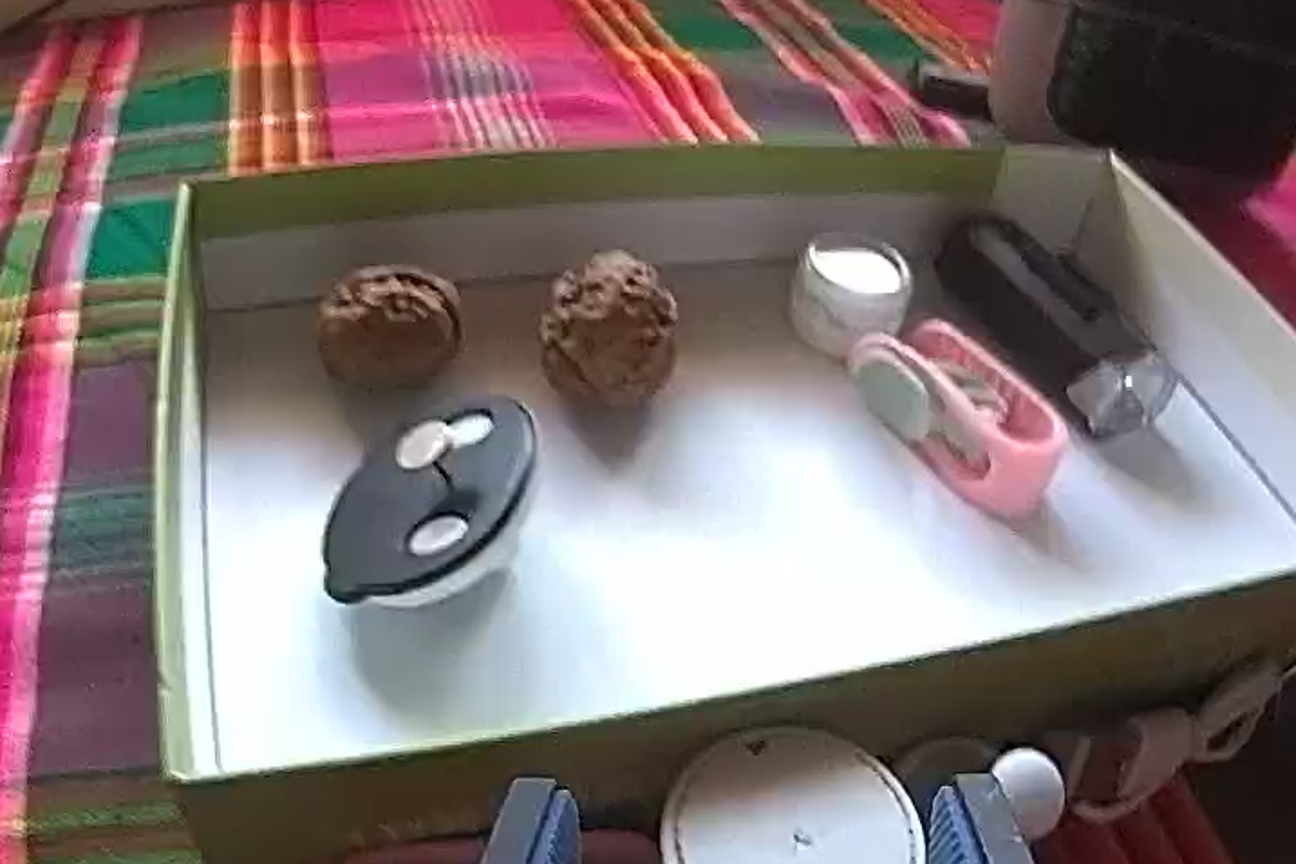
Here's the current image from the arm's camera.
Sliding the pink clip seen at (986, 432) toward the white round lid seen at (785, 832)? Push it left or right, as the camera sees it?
Left.
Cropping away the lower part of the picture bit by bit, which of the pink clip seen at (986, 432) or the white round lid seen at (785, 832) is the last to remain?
The pink clip.
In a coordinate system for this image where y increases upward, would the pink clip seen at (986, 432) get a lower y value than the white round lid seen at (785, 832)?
No.
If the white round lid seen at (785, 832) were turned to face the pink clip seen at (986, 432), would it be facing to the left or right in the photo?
Right.
